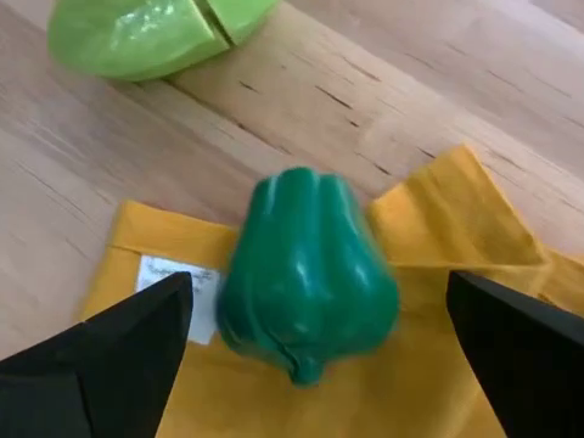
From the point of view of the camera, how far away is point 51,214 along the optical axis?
138mm

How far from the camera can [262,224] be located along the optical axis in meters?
0.105

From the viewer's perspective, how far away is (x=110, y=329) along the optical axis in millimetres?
71

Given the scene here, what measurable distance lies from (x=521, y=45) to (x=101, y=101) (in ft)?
0.491

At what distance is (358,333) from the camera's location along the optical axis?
0.098 meters

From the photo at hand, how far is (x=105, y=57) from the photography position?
0.112 m

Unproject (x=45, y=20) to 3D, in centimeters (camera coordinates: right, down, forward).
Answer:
(-8.8, -7.1, 13.9)

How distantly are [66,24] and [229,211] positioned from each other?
7.4cm

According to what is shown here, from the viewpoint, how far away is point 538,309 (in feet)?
0.259

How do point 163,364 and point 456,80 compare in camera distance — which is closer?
point 163,364

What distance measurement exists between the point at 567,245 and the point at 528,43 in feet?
0.237

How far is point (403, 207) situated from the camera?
0.132 meters

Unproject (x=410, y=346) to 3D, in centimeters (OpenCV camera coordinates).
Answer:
(3.5, 3.7, 11.5)

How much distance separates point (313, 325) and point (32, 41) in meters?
0.140

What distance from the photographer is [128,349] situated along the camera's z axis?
7.2 centimetres

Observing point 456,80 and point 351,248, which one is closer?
point 351,248

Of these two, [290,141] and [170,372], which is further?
[290,141]
